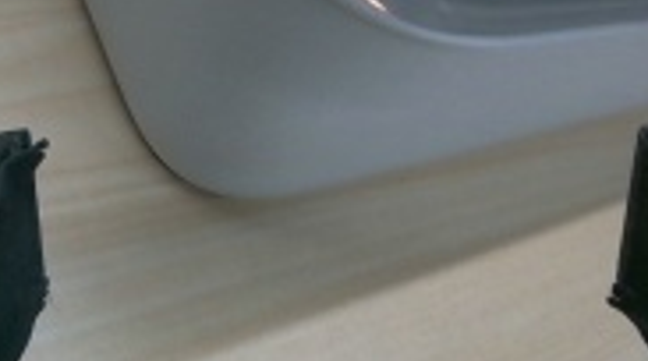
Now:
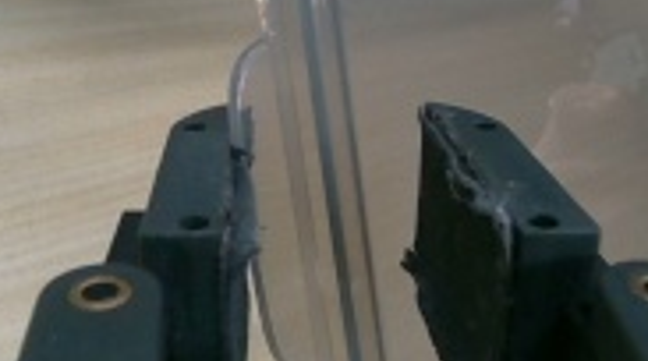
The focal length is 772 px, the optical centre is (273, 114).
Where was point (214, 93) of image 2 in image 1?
[445, 334]
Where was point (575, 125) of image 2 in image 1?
out of view
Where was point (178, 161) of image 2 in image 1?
on the gripper
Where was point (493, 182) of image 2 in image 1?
on the gripper
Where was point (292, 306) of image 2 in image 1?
out of view
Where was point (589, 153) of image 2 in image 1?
out of view
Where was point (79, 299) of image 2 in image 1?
on the gripper
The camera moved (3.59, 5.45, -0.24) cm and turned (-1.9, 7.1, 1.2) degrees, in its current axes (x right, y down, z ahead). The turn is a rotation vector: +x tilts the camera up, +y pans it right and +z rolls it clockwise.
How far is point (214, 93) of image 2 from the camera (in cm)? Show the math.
Match in image 1: (445, 334)
Lens distortion: small
Without the rotation = (445, 334) rotated by (1.9, -7.1, -1.2) degrees = (350, 300)
Parallax in y = 300 - 93 = 207 px
Pixels from centre = 300 - 114 = 186 px
Depth = (focal length * move down - pixels from centre * move ahead) / parallax = (772 * 5.45 - 186 * (-0.24)) / 207 = (4207.4 - (-44.64)) / 207 = 4252.04 / 207 = 20.5 cm
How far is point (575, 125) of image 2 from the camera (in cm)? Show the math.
Match in image 1: out of view, so can't triangulate
Depth ≈ 22.0 cm
